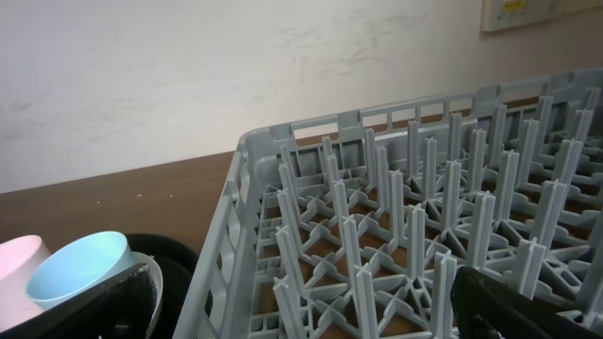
Which vertical rule-of-thirds line is the small pink cup seen at (24, 250) farther from: left or right?
A: right
B: left
A
Right or left: which direction should I push the small pink cup seen at (24, 250) to widen its gap from the photo's centre line?
A: left
B: right
A
Would pulling the blue cup seen at (97, 255) to the right bring it closer to the centre of the photo?
A: yes
B: no
A
